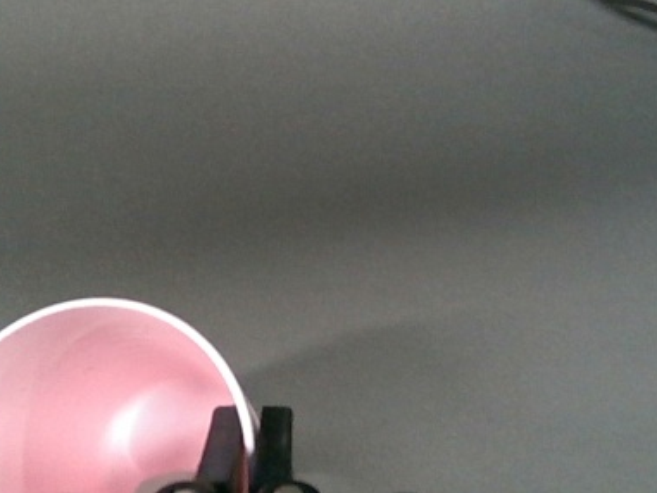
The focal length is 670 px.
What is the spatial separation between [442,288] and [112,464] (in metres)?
0.136

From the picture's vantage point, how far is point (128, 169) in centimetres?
26.2

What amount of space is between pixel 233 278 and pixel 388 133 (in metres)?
0.085

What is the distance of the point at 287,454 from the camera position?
0.141 m

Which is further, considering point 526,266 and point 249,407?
point 526,266

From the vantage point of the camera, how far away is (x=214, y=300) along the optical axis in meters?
0.257

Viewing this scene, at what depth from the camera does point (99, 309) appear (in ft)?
0.488

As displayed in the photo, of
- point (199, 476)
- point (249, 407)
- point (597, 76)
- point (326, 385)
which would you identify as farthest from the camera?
point (597, 76)

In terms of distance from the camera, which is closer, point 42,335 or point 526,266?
point 42,335

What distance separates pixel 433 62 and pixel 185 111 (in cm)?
10.4

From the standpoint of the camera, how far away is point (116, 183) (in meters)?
0.261

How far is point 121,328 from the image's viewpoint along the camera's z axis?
0.534 ft

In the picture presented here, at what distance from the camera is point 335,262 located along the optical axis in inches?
10.31

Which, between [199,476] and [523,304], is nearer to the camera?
[199,476]

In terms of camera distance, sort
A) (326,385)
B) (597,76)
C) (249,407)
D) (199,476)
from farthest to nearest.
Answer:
(597,76) > (326,385) > (249,407) > (199,476)

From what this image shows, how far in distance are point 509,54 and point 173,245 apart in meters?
0.159

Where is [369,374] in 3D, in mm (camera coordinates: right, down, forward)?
(15, 49, 257)

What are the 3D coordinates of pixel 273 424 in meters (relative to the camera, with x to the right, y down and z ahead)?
(-0.013, 0.040, 0.152)

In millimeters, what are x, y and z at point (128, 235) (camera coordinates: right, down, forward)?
(-79, -4, 259)

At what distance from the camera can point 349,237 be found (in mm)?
264

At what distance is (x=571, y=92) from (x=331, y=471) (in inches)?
7.04

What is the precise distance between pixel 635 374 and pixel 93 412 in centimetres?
19.8

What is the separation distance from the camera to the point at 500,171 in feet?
0.889
